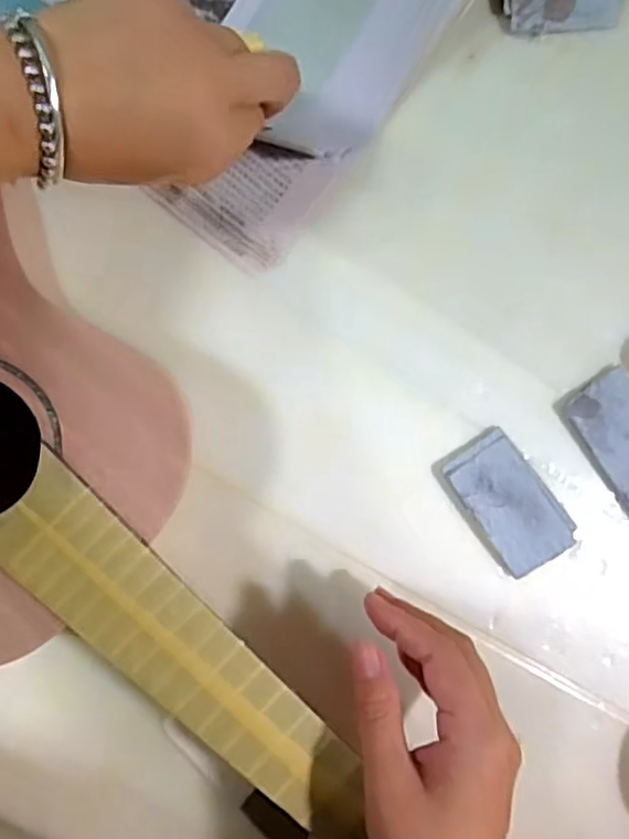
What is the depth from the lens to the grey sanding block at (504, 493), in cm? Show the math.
Edge pixels: (463, 445), (550, 561)
Physical span across the line of sight ~ 7.8 cm
Span in pixels = sqrt((550 - 463)**2 + (561 - 445)**2) = 145 px
Focal length ~ 700 px
Distance = focal length * physical span / span in pixels = 700 * 7.8 / 145 = 37.7 cm
